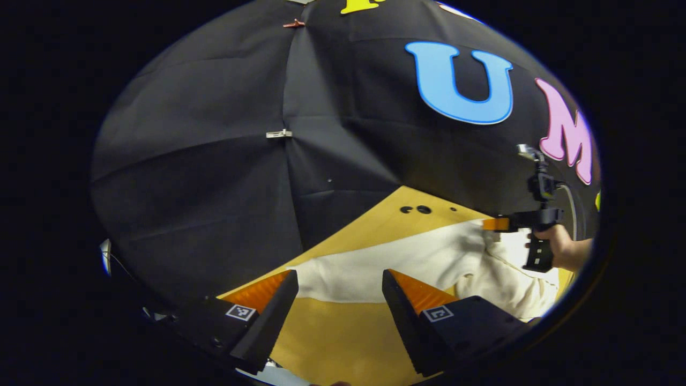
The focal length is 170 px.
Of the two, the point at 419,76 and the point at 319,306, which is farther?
the point at 419,76

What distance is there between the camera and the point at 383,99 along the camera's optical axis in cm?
50.3

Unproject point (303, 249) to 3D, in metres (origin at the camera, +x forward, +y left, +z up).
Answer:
(0.825, 0.200, -0.311)

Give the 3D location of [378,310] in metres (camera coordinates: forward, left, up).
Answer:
(0.235, -0.064, -0.228)

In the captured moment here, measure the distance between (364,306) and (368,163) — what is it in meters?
0.590

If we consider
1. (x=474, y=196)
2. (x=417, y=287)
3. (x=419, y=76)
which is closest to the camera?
(x=417, y=287)

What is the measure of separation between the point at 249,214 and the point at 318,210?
305 millimetres

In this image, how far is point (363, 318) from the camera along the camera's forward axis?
0.222m

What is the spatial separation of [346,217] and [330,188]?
0.561ft

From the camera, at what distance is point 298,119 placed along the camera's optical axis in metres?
0.617

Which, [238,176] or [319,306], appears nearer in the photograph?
[319,306]

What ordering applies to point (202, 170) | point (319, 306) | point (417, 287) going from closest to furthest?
point (417, 287) → point (319, 306) → point (202, 170)

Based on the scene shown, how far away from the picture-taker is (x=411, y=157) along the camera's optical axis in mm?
593

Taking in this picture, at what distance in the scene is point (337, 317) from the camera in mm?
226

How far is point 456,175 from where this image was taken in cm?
51.3

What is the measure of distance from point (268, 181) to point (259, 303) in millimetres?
607

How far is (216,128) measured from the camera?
42.3 centimetres

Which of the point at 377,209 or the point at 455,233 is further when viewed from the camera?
the point at 377,209

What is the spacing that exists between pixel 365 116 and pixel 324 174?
32.0 cm

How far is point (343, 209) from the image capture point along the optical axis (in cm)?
77.6

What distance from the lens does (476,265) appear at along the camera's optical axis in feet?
0.908

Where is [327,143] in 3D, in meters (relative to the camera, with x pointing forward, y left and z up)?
(0.664, 0.058, 0.240)

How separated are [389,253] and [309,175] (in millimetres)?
493
